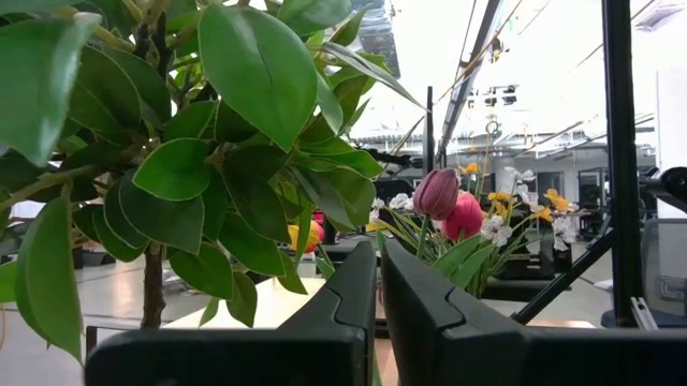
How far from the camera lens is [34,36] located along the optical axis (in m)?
0.067

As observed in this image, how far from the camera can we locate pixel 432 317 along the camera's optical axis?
6.2cm

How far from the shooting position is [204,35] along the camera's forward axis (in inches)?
3.14

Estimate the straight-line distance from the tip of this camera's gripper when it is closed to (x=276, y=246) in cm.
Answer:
3.7

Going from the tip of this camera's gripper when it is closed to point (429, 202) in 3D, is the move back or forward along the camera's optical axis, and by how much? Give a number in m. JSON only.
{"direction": "forward", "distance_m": 0.198}

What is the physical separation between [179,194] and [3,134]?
0.136 feet

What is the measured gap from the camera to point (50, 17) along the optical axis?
0.237 ft

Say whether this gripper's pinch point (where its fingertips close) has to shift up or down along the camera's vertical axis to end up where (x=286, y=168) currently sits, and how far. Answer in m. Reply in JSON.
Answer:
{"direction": "up", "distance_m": 0.029}

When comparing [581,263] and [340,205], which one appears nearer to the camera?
[340,205]

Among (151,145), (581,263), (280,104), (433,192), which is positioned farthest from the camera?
(581,263)

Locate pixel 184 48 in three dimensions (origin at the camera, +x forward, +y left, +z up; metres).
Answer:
(0.140, 0.066, 0.060)

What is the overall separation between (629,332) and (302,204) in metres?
0.132

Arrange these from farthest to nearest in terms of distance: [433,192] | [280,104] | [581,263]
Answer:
[581,263]
[433,192]
[280,104]

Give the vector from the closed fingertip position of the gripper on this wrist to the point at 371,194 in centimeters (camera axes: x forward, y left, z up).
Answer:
(3.8, -0.1, 2.0)

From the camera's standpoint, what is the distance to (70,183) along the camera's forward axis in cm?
10.7

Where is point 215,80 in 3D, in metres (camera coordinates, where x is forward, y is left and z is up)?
(0.075, 0.028, 0.025)

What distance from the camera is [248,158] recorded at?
123 mm

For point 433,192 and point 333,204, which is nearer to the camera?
point 333,204

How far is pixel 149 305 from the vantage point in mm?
172

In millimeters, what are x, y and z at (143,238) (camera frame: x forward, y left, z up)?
(94, 55, -12)

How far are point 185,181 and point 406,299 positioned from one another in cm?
6.7

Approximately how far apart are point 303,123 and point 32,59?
5.1 cm

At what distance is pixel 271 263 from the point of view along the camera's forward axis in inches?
4.78

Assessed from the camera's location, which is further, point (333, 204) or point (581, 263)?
point (581, 263)

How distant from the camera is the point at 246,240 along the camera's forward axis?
0.119 metres

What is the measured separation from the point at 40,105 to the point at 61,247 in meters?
0.057

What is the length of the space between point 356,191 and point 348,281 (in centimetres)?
7.3
